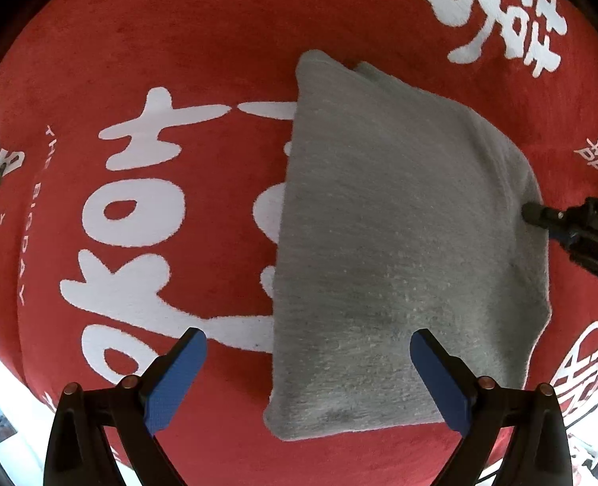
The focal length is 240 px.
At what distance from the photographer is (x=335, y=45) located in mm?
189

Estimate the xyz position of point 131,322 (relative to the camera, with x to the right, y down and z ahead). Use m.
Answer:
(-0.154, 0.070, 0.179)

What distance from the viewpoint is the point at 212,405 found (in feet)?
0.54

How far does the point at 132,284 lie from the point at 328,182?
19.0 centimetres

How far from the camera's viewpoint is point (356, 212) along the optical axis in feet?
0.50

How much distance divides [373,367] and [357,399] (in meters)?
0.02

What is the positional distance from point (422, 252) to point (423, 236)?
12 millimetres

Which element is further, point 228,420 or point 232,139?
point 232,139

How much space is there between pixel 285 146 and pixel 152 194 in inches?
5.31

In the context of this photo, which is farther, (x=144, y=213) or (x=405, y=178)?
(x=144, y=213)

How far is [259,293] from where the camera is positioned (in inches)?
7.34

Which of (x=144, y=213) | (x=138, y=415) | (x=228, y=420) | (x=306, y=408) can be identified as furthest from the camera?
(x=144, y=213)

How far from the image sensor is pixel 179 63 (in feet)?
0.67

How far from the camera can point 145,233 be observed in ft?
0.65

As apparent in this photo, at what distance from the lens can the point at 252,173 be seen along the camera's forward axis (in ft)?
0.68

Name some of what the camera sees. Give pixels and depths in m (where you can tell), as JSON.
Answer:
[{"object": "grey cloth", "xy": [400, 243], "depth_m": 0.149}, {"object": "red blanket", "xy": [210, 60]}]

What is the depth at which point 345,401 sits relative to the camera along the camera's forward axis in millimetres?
128

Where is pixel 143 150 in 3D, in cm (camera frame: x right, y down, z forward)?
(-17.1, -10.3, 21.8)
